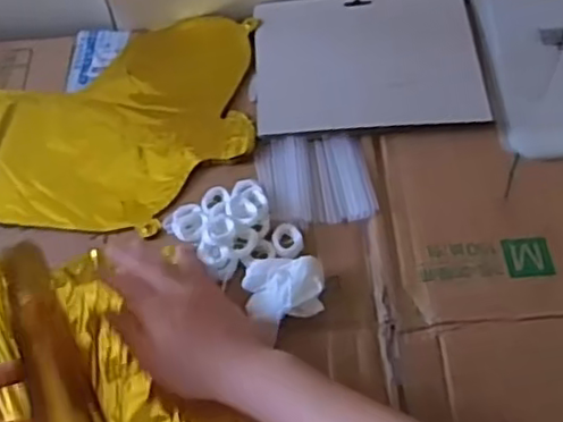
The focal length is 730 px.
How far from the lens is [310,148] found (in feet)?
2.000

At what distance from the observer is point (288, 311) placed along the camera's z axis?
0.514 m

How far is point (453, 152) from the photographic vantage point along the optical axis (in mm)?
604

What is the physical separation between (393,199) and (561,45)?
0.225m

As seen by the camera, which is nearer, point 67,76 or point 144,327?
point 144,327

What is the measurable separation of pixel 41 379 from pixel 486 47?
474 millimetres

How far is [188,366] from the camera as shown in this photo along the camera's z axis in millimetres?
443

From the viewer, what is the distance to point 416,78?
0.646 m

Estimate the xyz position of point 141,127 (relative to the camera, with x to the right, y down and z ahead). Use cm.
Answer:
(-12.3, -7.3, 63.7)

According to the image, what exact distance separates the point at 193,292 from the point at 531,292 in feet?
0.812

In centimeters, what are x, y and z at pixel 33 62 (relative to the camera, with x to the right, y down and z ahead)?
(-23.9, -14.2, 69.8)

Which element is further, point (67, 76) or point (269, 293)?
point (67, 76)

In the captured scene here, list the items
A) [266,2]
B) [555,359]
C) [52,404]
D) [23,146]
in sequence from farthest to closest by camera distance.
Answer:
[266,2] > [23,146] > [555,359] > [52,404]

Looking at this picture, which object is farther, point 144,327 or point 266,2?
point 266,2

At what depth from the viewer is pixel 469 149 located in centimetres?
60.6

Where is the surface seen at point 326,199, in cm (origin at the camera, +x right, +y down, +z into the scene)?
(3.5, -0.9, 58.4)

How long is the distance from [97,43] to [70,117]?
10.1 centimetres

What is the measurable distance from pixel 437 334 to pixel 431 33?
0.298 metres

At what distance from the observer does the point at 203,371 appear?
441 mm

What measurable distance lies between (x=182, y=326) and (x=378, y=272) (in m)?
0.166

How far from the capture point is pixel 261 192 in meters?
0.582

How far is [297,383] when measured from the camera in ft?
1.411

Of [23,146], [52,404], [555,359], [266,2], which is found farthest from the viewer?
[266,2]
